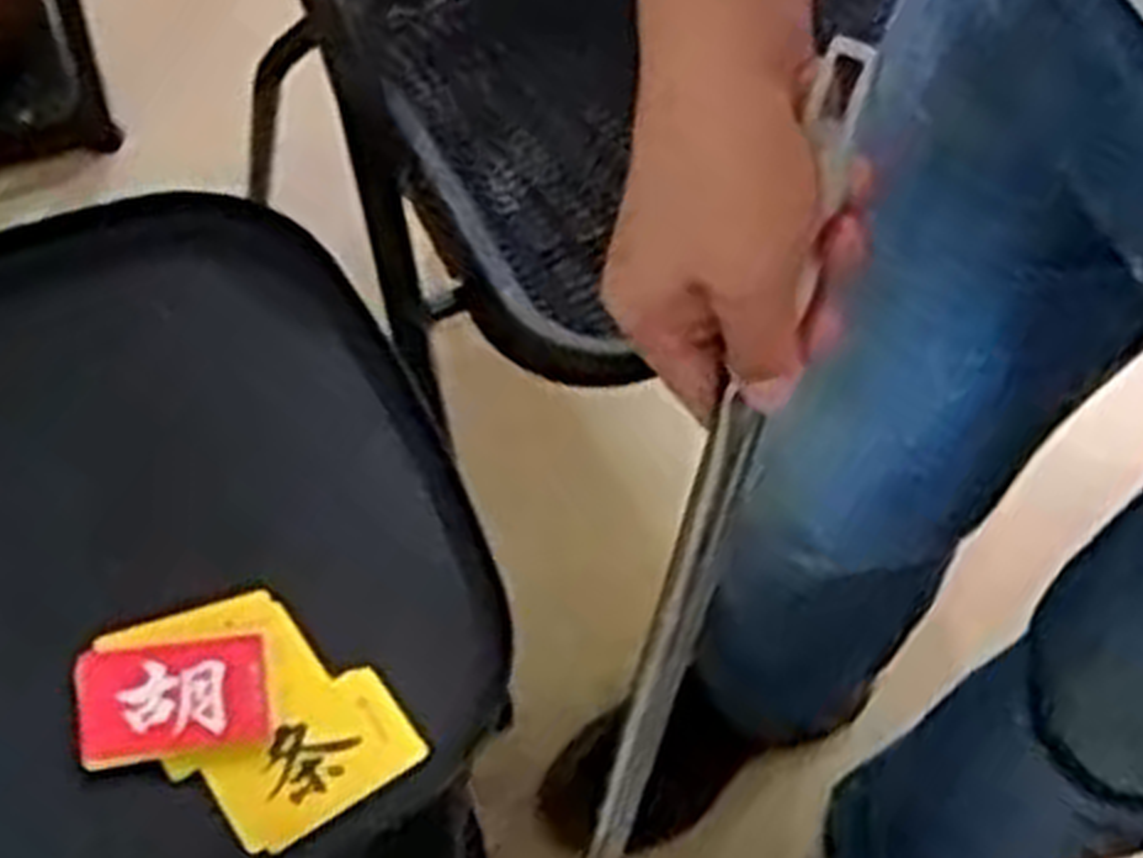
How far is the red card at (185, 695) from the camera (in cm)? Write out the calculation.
Endpoints: (75, 711), (268, 691)
True size ≈ 9.1 cm
Apparent size = sqrt((268 - 75)^2 + (711 - 691)^2) = 194 px
Focal length ≈ 1590 px
Distance = focal length * true size / apparent size = 1590 * 9.1 / 194 = 74.6 cm
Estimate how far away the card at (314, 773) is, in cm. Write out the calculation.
Endpoints: (226, 822), (398, 704)
True size ≈ 9.7 cm
Apparent size = sqrt((398 - 226)^2 + (822 - 704)^2) = 209 px
Distance = focal length * true size / apparent size = 1590 * 9.7 / 209 = 73.8 cm
